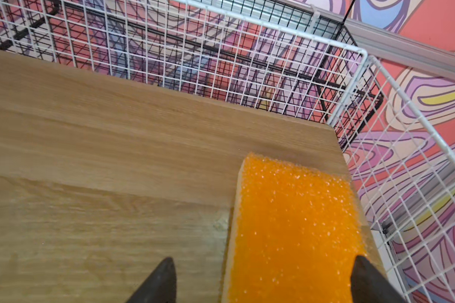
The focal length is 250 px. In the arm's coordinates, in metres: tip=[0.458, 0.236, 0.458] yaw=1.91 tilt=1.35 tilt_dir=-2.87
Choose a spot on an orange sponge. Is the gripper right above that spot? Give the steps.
Orange sponge: at (296, 245)
Going straight down, the gripper lands at: (247, 286)
Gap right in the picture ≈ 0.024 m
Gap up in the picture ≈ 0.019 m
Picture right, in the arm's axes = (cos(yaw), sin(yaw)) = (cos(1.91), sin(1.91)) = (-0.333, 0.943)
Picture up, in the arm's axes = (-sin(yaw), cos(yaw)) = (-0.943, -0.333)
Move = gap right × picture right + gap up × picture up = 0.024 × (-0.333, 0.943) + 0.019 × (-0.943, -0.333) = (-0.026, 0.016) m
Target = tip + move = (0.458, 0.236) + (-0.026, 0.016) = (0.432, 0.252) m
Distance to move = √((-0.026)² + 0.016²) = 0.031 m
Lined up (within 0.02 m)? 0.031 ≥ 0.02, so no
